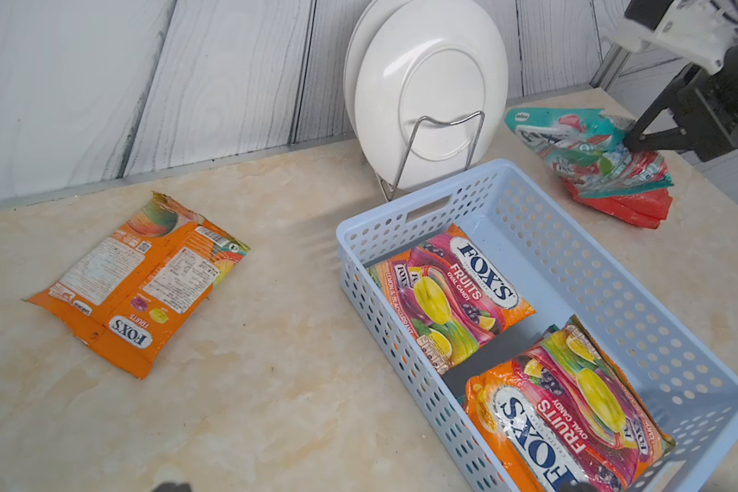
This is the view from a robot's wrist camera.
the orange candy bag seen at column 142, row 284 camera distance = 383 millimeters
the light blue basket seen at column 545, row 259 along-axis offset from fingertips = 369 millimeters
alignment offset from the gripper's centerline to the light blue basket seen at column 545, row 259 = right: 225 millimeters; down: 116 millimeters
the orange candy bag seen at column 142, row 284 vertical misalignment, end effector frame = down: 97 millimeters
